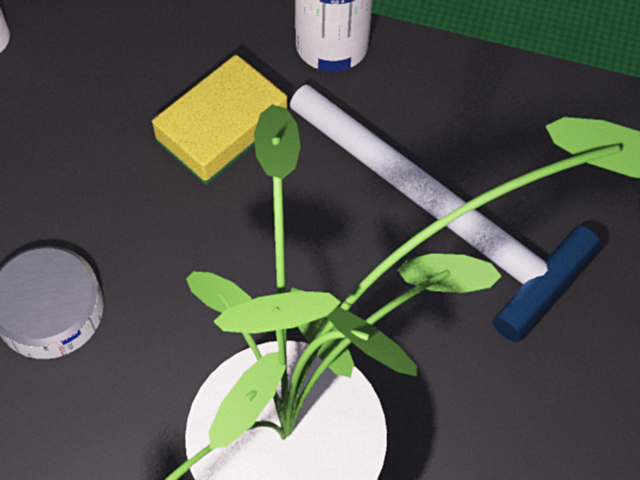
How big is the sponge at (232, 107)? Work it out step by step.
True size ~ 10.3 cm
Opposite edges: (174, 156), (266, 79)
Apparent size = sqrt((266 - 174)**2 + (156 - 79)**2) = 120 px
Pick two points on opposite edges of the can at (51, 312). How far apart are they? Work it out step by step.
True size ~ 8.7 cm
Opposite edges: (51, 246), (51, 357)
Apparent size = 357 - 246 = 111 px
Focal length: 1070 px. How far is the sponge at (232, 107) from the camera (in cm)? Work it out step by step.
Distance from the camera = focal length * true size / apparent size = 1070 * 10.3 / 120 = 91.8 cm
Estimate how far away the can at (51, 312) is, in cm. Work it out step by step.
Distance from the camera = focal length * true size / apparent size = 1070 * 8.7 / 111 = 83.9 cm
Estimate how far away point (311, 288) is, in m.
0.869
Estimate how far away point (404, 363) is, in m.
0.490
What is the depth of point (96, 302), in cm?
82.7
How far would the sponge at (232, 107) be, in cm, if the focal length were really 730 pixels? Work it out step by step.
Distance from the camera = focal length * true size / apparent size = 730 * 10.3 / 120 = 62.7 cm
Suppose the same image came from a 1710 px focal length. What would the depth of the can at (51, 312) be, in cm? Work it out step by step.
Distance from the camera = focal length * true size / apparent size = 1710 * 8.7 / 111 = 134.0 cm
